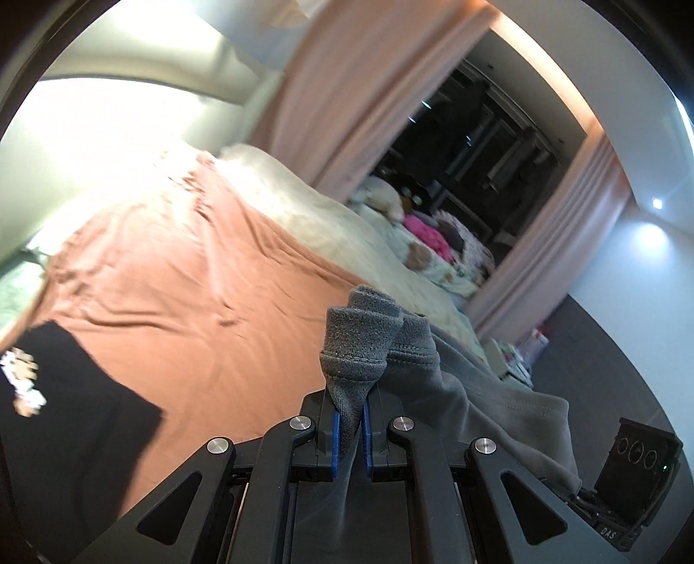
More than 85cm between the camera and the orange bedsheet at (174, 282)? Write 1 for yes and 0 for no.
0

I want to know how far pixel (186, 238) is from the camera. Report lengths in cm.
55cm.

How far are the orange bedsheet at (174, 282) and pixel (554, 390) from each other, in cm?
225cm.

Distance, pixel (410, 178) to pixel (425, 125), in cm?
43cm.

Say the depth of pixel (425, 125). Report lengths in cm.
152cm.

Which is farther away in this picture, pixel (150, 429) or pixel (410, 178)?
Pixel (410, 178).

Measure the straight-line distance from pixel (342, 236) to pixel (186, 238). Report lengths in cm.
61cm.

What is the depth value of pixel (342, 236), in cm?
102cm.

